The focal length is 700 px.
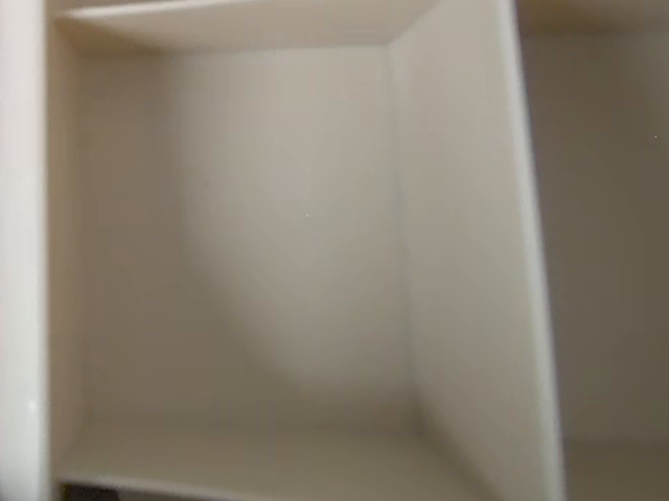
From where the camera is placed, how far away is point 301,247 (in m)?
0.12

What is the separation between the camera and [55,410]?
8.6cm

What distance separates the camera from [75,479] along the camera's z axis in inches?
3.48

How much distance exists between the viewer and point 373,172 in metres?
0.12

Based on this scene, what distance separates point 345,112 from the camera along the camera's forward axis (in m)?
0.12

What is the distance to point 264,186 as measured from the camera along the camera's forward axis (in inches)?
4.71

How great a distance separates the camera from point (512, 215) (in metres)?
0.10

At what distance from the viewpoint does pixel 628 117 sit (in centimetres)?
13.3

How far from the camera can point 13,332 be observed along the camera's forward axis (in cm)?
8.0
